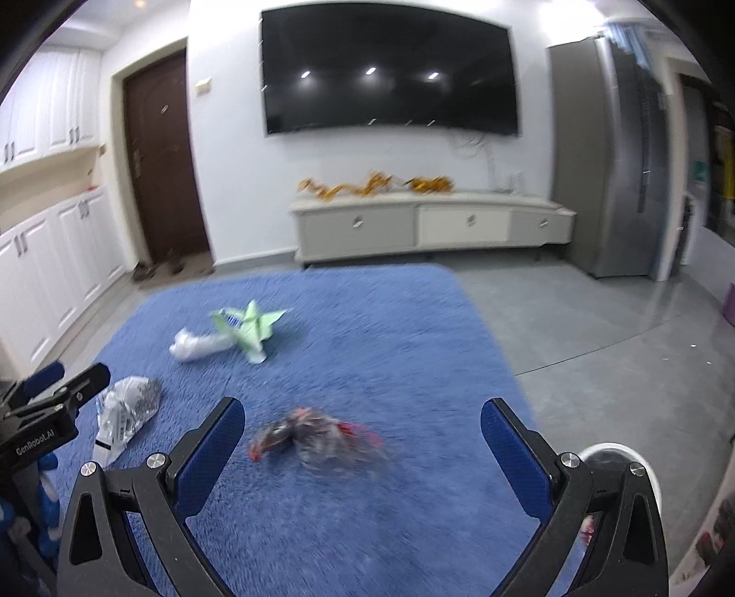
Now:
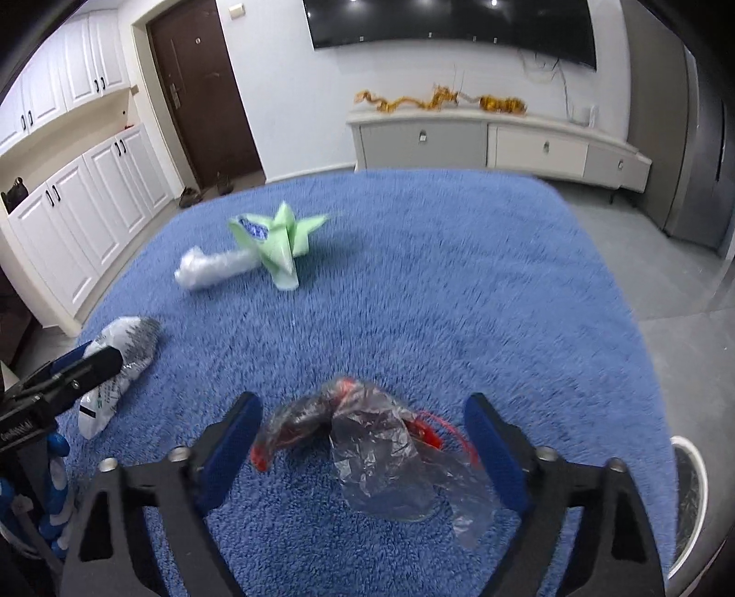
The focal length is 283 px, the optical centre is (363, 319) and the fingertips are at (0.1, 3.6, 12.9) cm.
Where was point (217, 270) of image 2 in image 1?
[204, 348]
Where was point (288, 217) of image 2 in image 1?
[256, 312]
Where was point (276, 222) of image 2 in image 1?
[248, 315]
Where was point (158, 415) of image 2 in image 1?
[168, 447]
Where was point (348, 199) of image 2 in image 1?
[294, 294]
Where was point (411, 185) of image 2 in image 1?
[340, 282]
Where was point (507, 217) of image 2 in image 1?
[408, 303]
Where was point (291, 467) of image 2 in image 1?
[271, 463]
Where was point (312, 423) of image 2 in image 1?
[283, 433]
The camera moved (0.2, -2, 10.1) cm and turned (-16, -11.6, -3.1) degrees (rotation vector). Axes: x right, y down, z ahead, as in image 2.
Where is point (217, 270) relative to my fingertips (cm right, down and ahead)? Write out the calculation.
In image 1: (204, 348)
Lens distortion: too large to triangulate
Estimated depth ≈ 20.5 cm
Right of the camera ≈ -11.9 cm
Down from the camera ≈ -4.0 cm
Offset = (right, down, depth) − fingertips = (-11.9, -4.0, 20.5) − (0.1, 3.6, 12.9) = (-12.0, -7.6, 7.6) cm
Would the fingertips close on that exact spot? no
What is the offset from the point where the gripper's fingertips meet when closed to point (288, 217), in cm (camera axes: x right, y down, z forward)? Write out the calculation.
In image 1: (256, 312)
Lens distortion: too large to triangulate
Estimated depth ≈ 20.2 cm
Right of the camera ≈ -5.7 cm
Down from the camera ≈ -7.8 cm
Offset = (right, down, depth) − fingertips = (-5.7, -7.8, 20.2) − (0.1, 3.6, 12.9) = (-5.8, -11.4, 7.3) cm
Would the fingertips close on that exact spot? no
